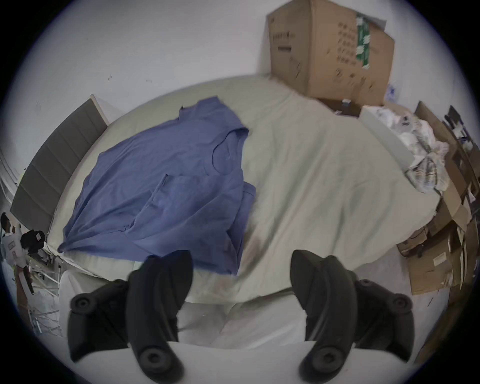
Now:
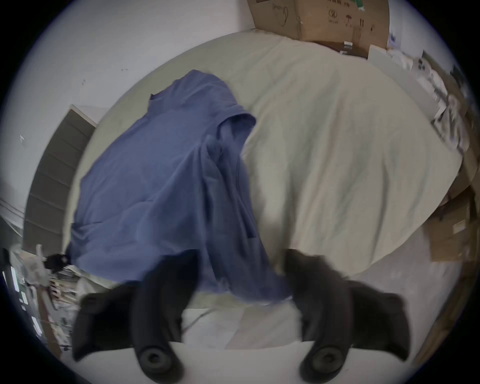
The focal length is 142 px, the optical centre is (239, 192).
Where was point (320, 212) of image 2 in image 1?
[291, 233]
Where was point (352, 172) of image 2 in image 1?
[318, 210]
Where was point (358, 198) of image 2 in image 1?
[320, 227]
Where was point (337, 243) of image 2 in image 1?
hidden
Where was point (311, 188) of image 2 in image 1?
[287, 217]
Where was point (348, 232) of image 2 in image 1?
[310, 249]
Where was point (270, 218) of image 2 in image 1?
[258, 232]
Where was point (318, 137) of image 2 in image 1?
[298, 185]
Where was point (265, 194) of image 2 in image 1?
[256, 217]
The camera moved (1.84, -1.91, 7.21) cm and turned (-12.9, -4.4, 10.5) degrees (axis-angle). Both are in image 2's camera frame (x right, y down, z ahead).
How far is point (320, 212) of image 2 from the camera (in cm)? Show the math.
Match in image 1: (291, 233)
Lens distortion: too large to triangulate
Depth ~ 12.1 cm
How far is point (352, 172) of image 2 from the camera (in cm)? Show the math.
Match in image 1: (318, 210)
Lens distortion: too large to triangulate
Depth ~ 12.2 cm
